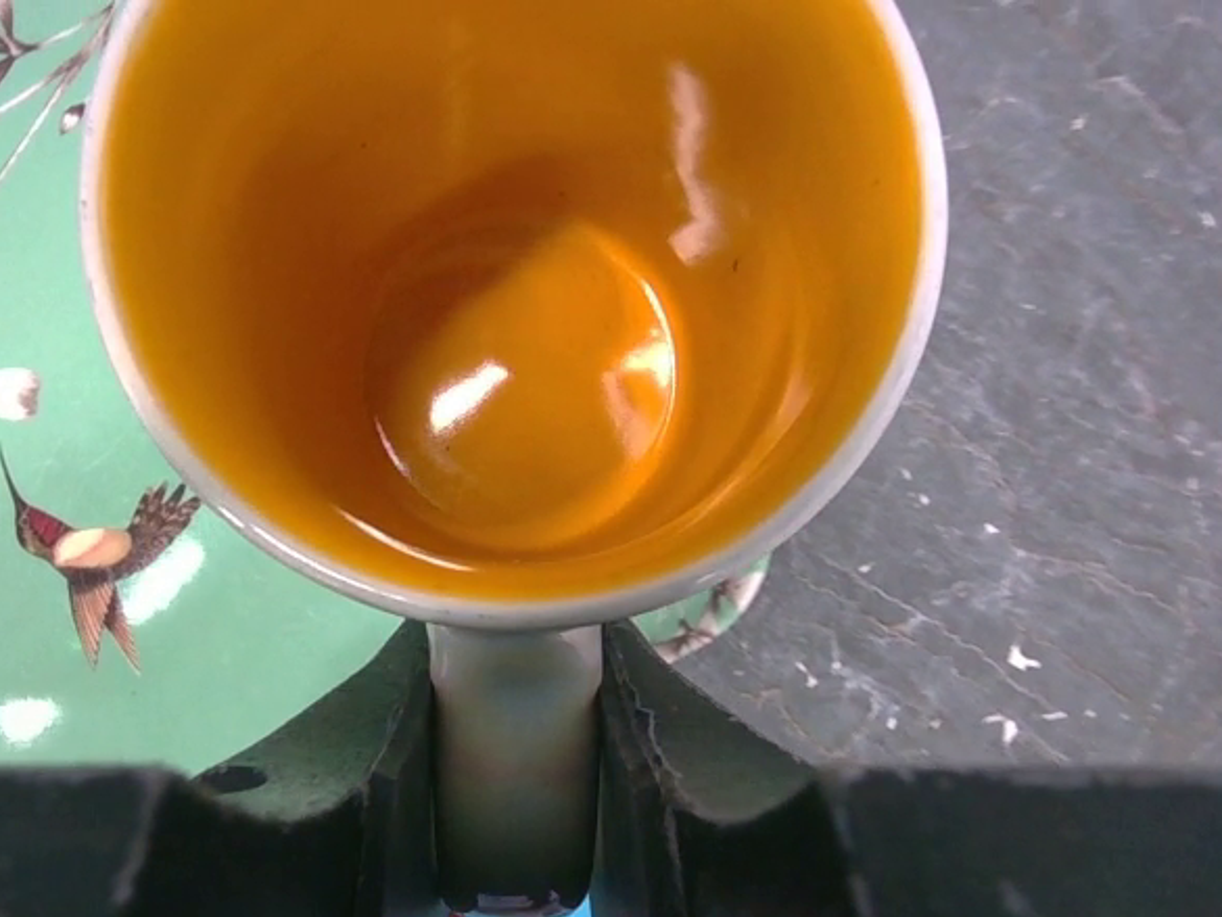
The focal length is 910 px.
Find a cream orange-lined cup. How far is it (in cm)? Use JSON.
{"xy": [517, 245], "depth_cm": 15.4}
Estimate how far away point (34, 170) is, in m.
0.30
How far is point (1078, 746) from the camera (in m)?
0.31
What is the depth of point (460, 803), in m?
0.11
